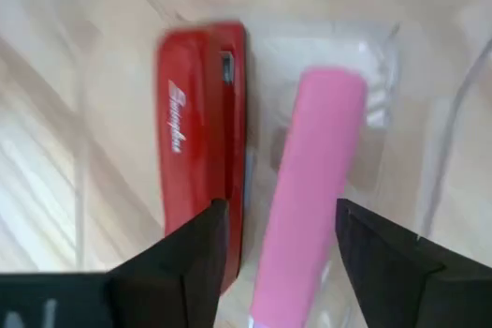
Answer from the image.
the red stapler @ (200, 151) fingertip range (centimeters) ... 7.2
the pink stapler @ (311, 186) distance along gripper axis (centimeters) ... 2.8
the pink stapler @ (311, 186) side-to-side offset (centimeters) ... right: 1.4
